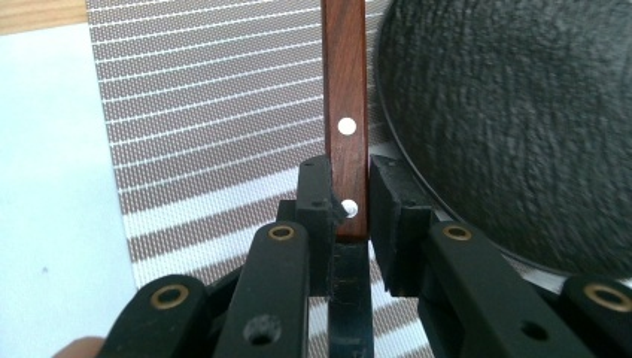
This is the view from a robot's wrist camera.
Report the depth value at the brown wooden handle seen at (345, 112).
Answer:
Around 0.095 meters.
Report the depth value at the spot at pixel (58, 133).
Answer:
Around 0.160 meters.
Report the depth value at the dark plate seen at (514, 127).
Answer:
Around 0.187 meters.
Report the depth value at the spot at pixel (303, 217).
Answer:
Around 0.076 meters.
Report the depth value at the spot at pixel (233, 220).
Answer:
Around 0.157 meters.
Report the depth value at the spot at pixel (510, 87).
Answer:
Around 0.197 meters.
